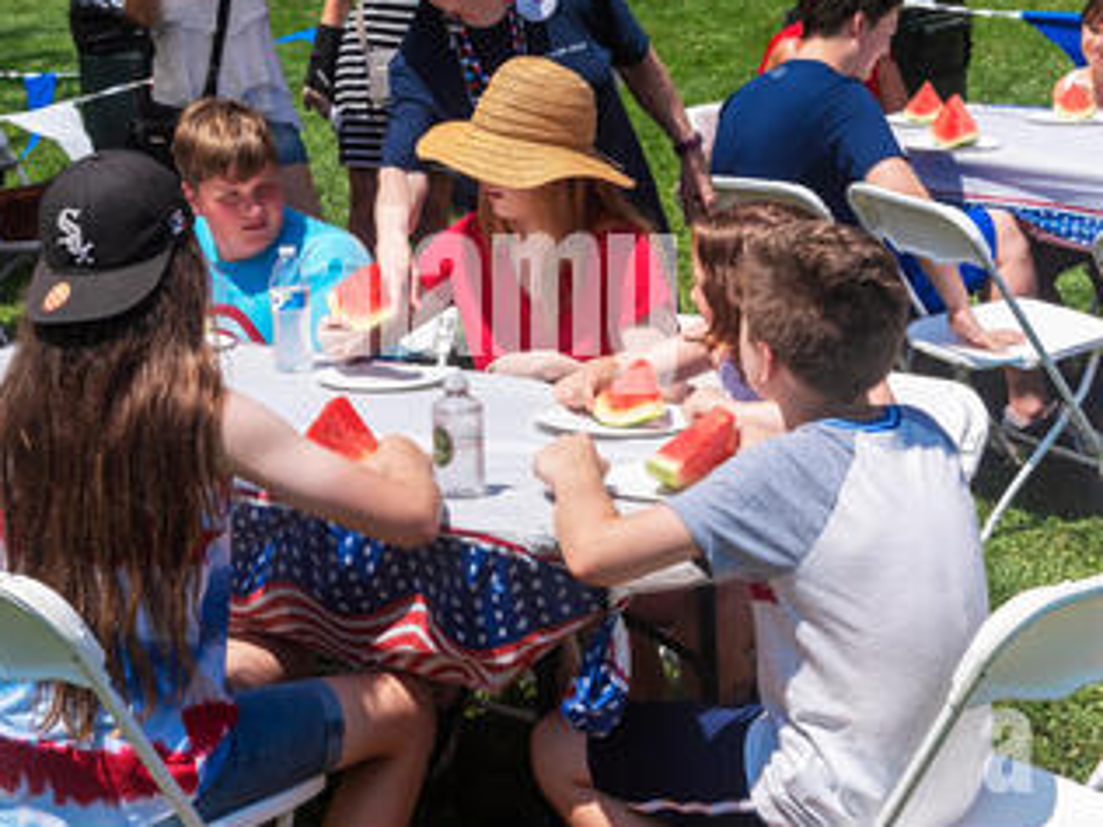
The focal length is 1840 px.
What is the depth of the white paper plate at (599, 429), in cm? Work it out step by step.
Edge pixels: (533, 423), (685, 422)
Real size ≈ 28.5 cm
Apparent size = √((685 − 533)² + (423 − 422)²) = 152 px
Distance from the camera = focal length × real size / apparent size = 1840 × 28.5 / 152 = 345.0 cm
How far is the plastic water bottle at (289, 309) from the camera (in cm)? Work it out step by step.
Edge pixels: (286, 244), (293, 372)
Real size ≈ 27.5 cm
Apparent size = √((293 − 286)² + (372 − 244)²) = 128 px
Distance from the camera = focal length × real size / apparent size = 1840 × 27.5 / 128 = 395.3 cm
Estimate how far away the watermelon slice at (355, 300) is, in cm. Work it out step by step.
Edge pixels: (365, 265), (365, 329)
Real size ≈ 14.3 cm
Apparent size = 329 − 265 = 64 px
Distance from the camera = focal length × real size / apparent size = 1840 × 14.3 / 64 = 411.1 cm
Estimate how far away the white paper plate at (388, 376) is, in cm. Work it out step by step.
Edge pixels: (317, 378), (445, 375)
Real size ≈ 27.1 cm
Apparent size = √((445 − 317)² + (378 − 375)²) = 128 px
Distance from the camera = focal length × real size / apparent size = 1840 × 27.1 / 128 = 389.6 cm
